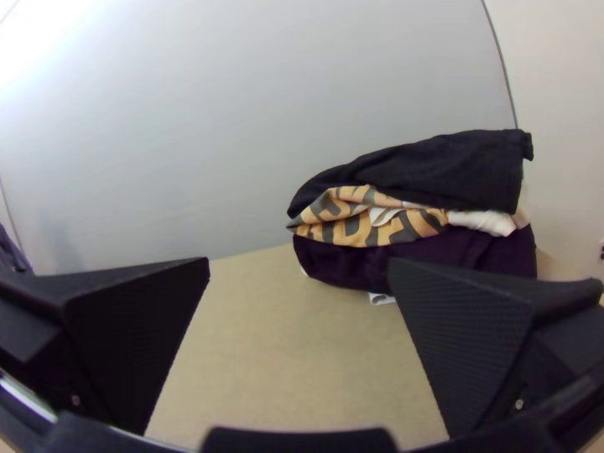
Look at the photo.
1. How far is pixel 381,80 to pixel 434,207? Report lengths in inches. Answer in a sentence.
In the real scene, pixel 381,80 and pixel 434,207 are separated by 17.2 inches, point to point.
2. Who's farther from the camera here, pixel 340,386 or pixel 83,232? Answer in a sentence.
Between pixel 340,386 and pixel 83,232, the object deeper in the scene is pixel 83,232.
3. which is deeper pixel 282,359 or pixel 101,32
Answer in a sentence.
Of pixel 282,359 and pixel 101,32, the more distant from the viewpoint is pixel 101,32.
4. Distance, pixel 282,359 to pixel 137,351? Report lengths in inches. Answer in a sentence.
In the real scene, pixel 282,359 and pixel 137,351 are separated by 9.5 inches, point to point.
